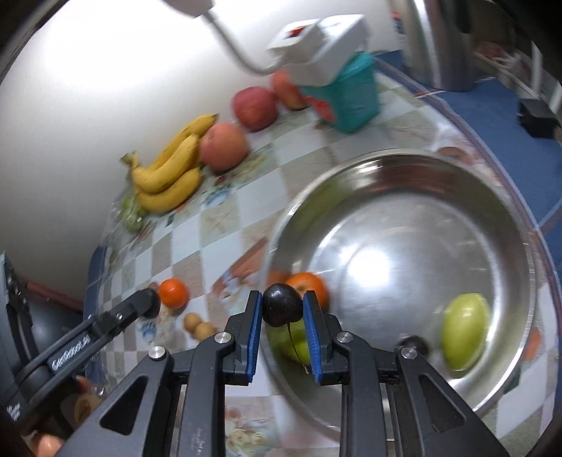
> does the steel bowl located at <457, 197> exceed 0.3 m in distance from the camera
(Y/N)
N
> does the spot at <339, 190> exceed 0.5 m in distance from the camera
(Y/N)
N
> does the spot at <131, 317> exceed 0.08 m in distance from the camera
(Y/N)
Y
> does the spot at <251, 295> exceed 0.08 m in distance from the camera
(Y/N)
Y
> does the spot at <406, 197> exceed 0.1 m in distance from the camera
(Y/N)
Y
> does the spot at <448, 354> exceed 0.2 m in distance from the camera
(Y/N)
N
